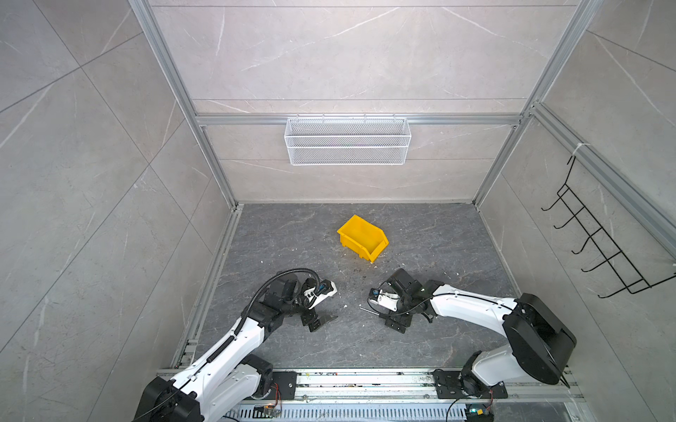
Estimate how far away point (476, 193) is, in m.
1.242
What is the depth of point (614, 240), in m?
0.646
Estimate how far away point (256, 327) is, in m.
0.555
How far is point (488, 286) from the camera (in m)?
0.959
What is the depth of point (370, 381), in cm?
76.6
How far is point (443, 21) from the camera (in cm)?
73.5
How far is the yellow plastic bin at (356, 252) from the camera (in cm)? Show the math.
Opposite edges: (340, 241), (371, 263)
Physical span ≈ 15.4 cm
Span in the image = √((371 - 340)² + (263 - 241)²) = 38 px
Focal length ≈ 260 px
Depth = focal length × physical span / span in the image = 260 × 15.4 / 38 = 105.4 cm
